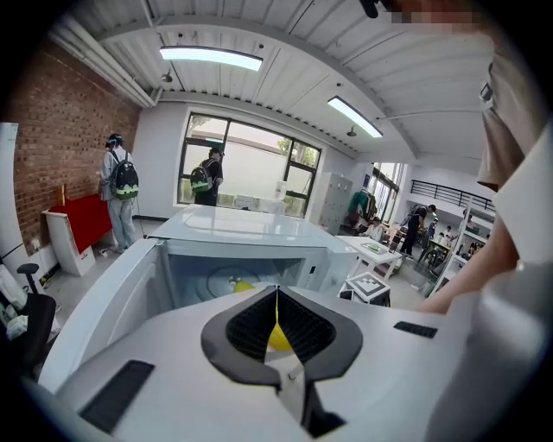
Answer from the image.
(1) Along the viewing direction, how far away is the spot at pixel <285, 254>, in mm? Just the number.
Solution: 273
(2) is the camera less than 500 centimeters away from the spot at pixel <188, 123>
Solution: yep
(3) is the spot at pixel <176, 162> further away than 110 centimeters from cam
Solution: yep
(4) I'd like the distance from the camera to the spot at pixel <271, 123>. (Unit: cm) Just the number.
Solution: 266.0
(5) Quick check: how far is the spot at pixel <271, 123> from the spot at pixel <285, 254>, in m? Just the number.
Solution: 3.406
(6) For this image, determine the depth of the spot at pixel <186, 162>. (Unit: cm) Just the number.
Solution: 254.8
